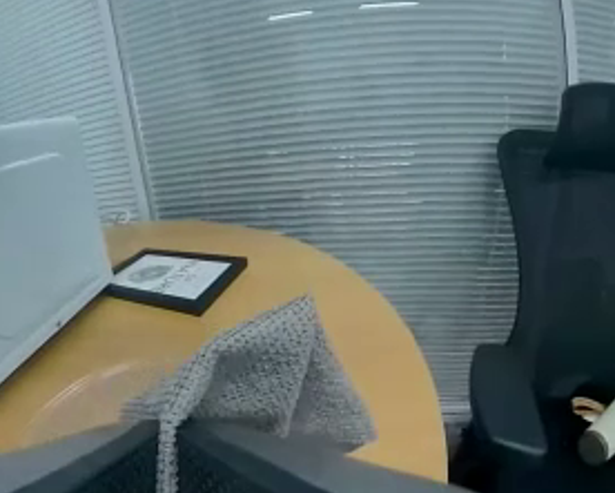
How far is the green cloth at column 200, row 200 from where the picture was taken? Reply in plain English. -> I can't tell, because I don't see any green cloth.
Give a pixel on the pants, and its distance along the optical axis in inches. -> I don't see any pants in this image.
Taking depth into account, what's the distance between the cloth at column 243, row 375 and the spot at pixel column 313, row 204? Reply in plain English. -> Going straight from the cloth at column 243, row 375 to the spot at pixel column 313, row 204 covers 29.9 inches.
